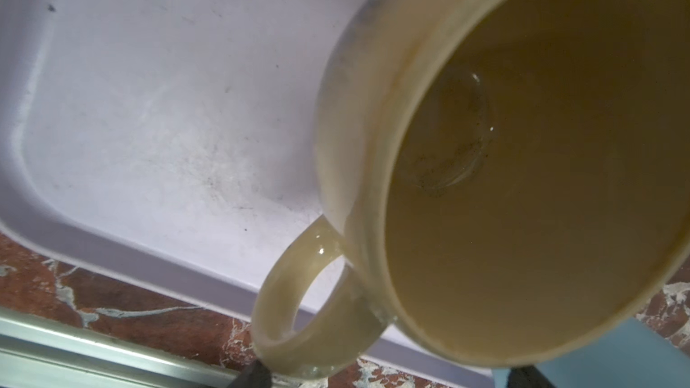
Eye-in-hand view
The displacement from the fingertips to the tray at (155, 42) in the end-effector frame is 8.1 cm to the left, 8.5 cm up and 6.1 cm forward.
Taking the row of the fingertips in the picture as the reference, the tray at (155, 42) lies above it.
